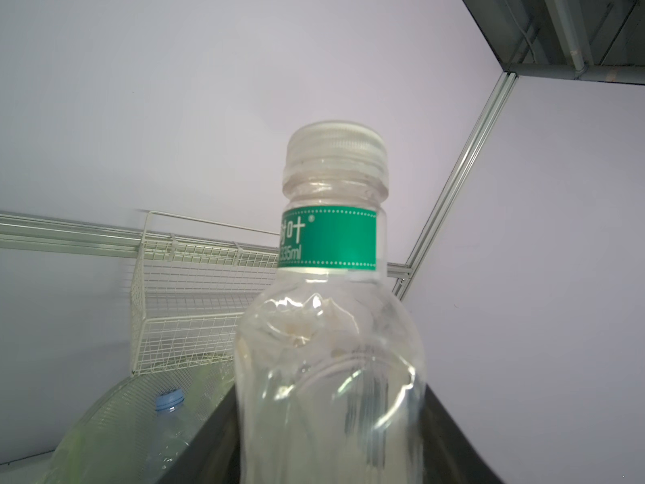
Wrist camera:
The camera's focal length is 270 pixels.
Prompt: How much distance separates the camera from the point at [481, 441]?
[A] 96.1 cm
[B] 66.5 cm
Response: [B]

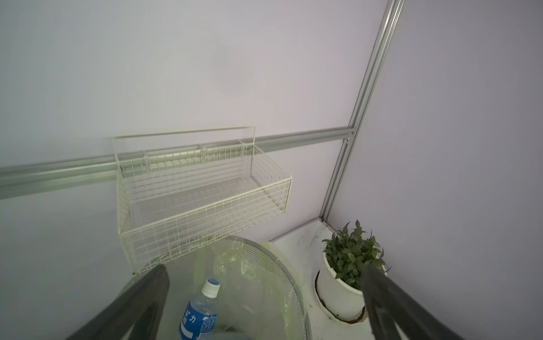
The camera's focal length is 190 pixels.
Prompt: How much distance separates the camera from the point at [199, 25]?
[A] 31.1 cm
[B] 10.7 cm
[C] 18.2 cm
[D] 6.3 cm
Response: [A]

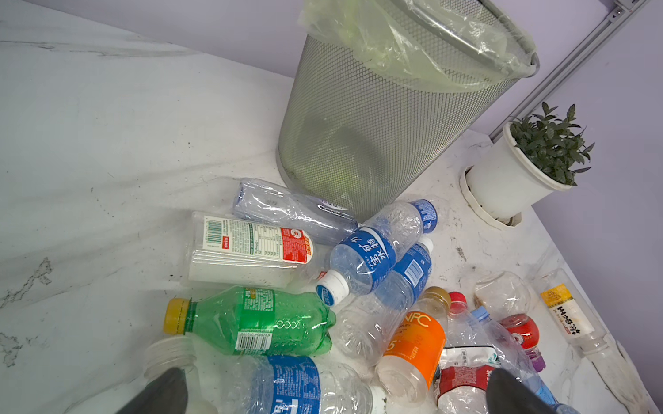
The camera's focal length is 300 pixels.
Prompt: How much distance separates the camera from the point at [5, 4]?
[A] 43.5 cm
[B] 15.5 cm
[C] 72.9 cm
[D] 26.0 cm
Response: [A]

